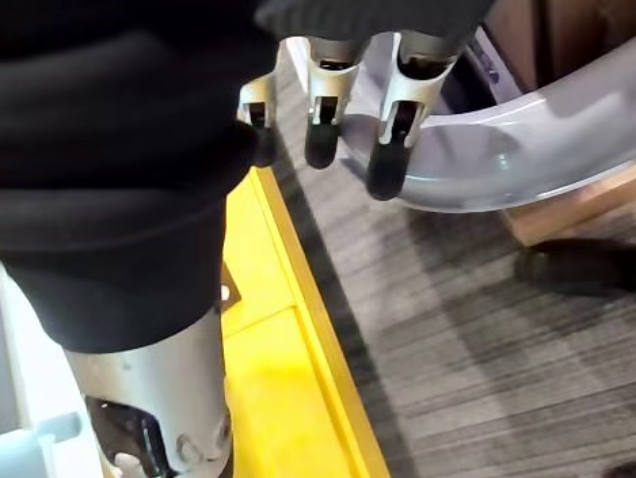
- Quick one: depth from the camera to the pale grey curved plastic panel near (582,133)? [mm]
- 130 mm
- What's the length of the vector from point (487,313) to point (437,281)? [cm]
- 7.7 cm
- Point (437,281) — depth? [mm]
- 628 mm
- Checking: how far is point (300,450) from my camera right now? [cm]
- 46.3 cm
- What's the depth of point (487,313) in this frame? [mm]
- 595 mm
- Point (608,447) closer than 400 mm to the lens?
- no
